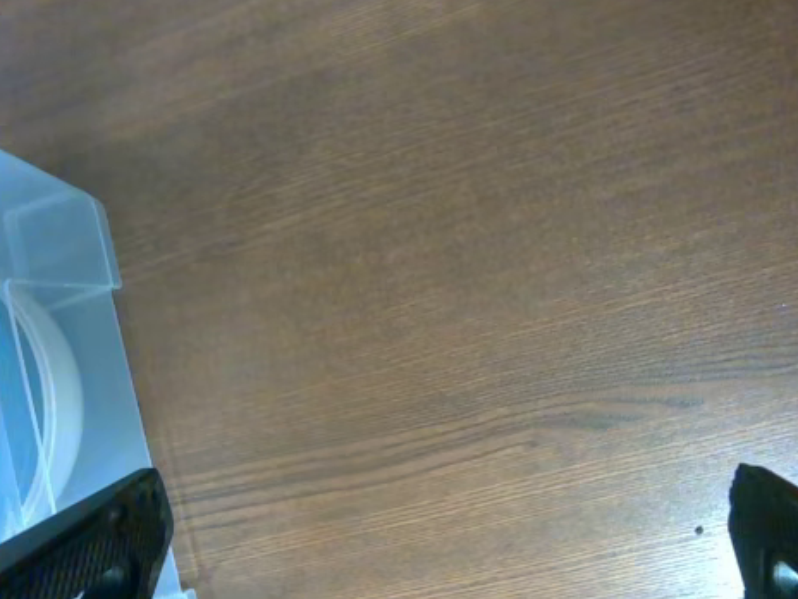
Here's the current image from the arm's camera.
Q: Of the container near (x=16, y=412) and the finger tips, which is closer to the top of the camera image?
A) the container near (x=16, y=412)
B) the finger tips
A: A
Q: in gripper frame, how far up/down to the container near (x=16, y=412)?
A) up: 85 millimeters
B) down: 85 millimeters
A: B
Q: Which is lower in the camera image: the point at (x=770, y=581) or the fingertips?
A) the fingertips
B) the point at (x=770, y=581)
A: B
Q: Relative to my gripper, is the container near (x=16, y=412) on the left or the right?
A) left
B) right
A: A
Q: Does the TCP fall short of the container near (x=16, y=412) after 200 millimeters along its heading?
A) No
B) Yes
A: A
